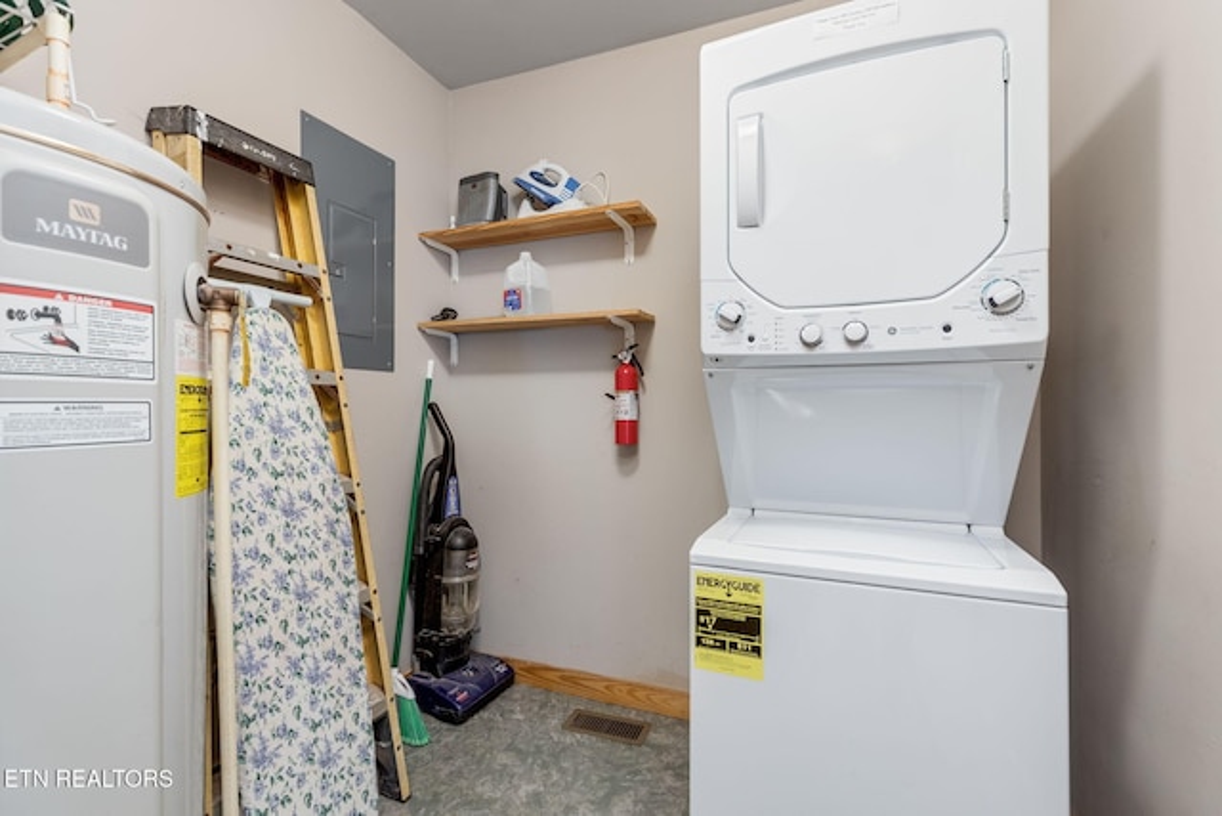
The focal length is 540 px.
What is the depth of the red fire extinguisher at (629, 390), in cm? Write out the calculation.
Edge pixels: (628, 347), (628, 447)
True size ≈ 37.8 cm
Size in the image = 447 - 347 = 100 px
Depth = focal length * true size / size in the image = 540 * 37.8 / 100 = 204.1 cm
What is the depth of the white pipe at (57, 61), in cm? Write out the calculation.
Edge pixels: (54, 2), (58, 107)
True size ≈ 17.0 cm
Size in the image = sqrt((58 - 54)^2 + (107 - 2)^2) = 105 px
Depth = focal length * true size / size in the image = 540 * 17.0 / 105 = 87.4 cm
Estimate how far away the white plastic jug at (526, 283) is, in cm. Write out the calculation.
Edge pixels: (526, 251), (526, 314)
True size ≈ 25.6 cm
Size in the image = 314 - 251 = 63 px
Depth = focal length * true size / size in the image = 540 * 25.6 / 63 = 219.4 cm
